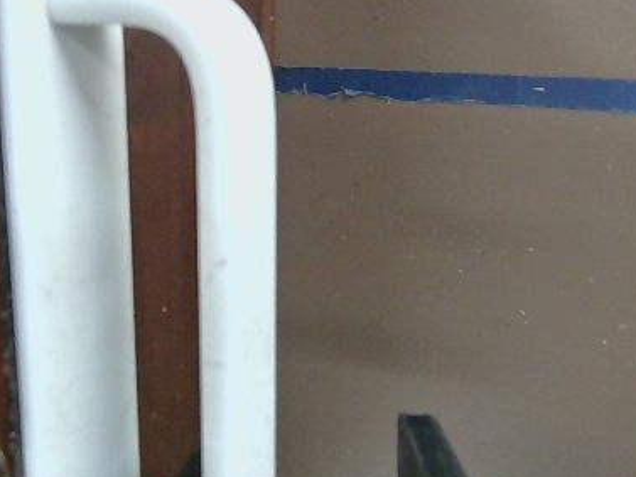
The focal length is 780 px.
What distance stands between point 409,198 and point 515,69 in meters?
0.053

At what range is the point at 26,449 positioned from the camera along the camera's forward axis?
0.129 m

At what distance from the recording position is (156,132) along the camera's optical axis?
0.548ft

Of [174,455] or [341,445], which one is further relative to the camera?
[341,445]

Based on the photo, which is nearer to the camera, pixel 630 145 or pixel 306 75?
pixel 630 145

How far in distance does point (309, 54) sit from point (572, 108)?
0.087m

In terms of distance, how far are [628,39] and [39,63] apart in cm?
17.8

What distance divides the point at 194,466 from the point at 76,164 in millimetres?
56

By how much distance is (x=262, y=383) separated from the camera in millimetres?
126

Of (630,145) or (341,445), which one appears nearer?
(630,145)

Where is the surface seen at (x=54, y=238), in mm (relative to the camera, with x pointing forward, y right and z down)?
(125, -43, 0)

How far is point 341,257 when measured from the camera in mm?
279

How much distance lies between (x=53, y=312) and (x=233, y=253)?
0.034m

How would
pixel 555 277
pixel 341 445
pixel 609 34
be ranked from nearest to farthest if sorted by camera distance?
1. pixel 609 34
2. pixel 555 277
3. pixel 341 445

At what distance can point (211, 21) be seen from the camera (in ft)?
0.361

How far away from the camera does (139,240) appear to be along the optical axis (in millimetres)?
168

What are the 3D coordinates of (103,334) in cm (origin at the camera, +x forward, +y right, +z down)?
(13.8, -3.8, 1.7)

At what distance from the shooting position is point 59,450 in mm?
131

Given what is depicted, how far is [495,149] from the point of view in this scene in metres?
0.251

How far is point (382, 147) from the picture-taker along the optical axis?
264 millimetres

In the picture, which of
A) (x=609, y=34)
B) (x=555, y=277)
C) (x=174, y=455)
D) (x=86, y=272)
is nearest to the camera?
(x=86, y=272)

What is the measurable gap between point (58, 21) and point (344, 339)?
0.631 feet

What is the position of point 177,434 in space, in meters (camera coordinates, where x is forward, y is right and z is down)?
(0.198, -0.035, 0.049)
